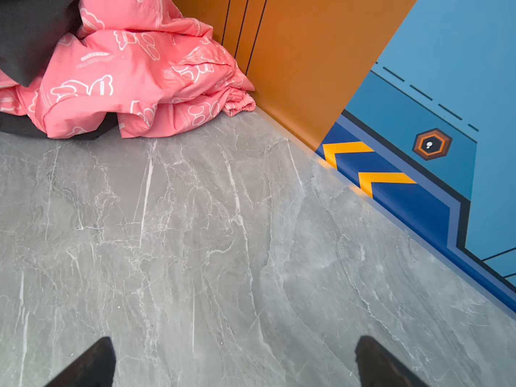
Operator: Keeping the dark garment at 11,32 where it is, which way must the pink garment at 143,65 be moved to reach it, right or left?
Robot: left
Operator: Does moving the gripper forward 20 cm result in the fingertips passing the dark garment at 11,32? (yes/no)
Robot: no
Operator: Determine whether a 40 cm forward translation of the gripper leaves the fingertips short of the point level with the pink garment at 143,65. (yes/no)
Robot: no
